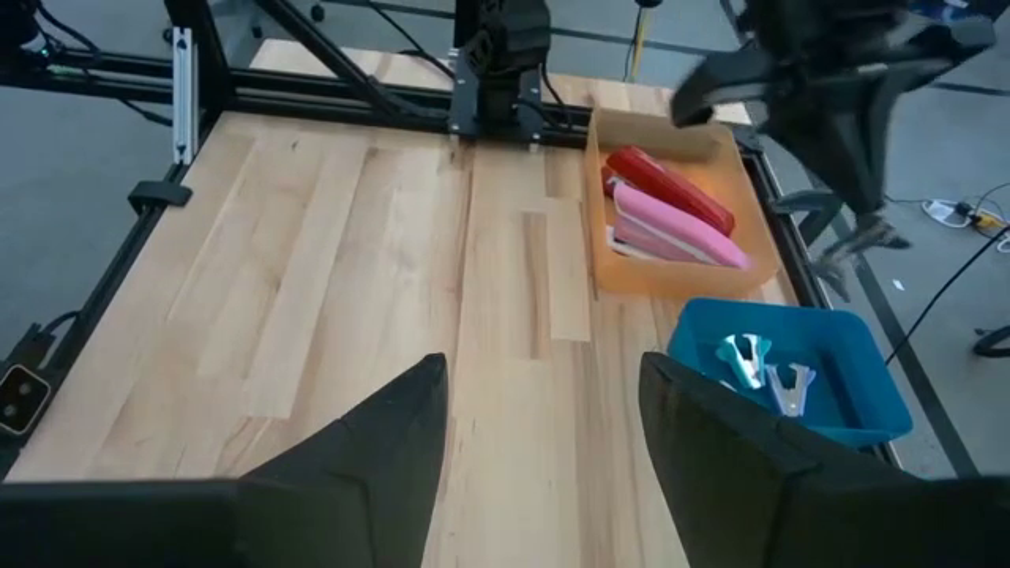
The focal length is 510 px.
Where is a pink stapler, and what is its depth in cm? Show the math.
Position in the image: (665, 231)
Edges: (617, 209), (738, 268)
Span in the image = √((738 − 617)² + (268 − 209)²) = 135 px
True span ≈ 14.3 cm
Depth = focal length × true span ÷ span in the image = 510 × 14.3 ÷ 135 = 54.0 cm
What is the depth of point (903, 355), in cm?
163.2
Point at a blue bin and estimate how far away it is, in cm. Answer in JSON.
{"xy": [822, 340], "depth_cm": 52.4}
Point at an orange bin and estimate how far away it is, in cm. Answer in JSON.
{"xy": [696, 150], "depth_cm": 69.0}
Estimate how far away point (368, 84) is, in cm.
64.3
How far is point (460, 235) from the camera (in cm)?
58.9
